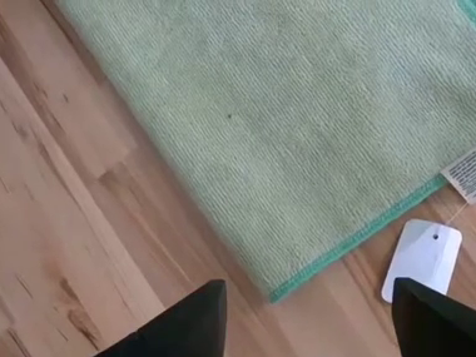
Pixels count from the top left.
For the small printed label at (475, 173), what's the left/right correction for the gripper? I need it in millimetres.
Answer: right by 103 mm
How far is the small printed label at (475, 173) in front of your fingers, counting only the direction they point? I need it in millimetres.
Answer: roughly 131 mm
Where is the small printed label at (475, 173) vertically relative to where my hand is pointing, in the wrist camera image? I need it in millimetres.
Answer: up by 3 mm
